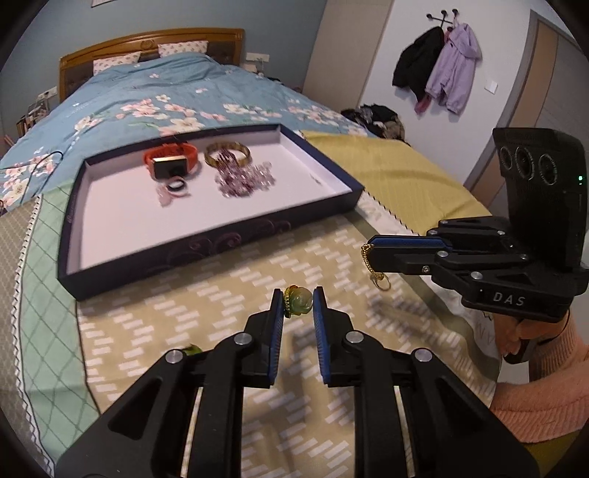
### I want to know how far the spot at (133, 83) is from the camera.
76.5 cm.

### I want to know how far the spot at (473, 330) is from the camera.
16.7 cm.

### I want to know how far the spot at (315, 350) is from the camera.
13.9 cm.

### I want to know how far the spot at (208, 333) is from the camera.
13.0 cm.

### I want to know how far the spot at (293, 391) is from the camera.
11.7 cm.

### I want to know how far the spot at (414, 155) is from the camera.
48.3 cm.

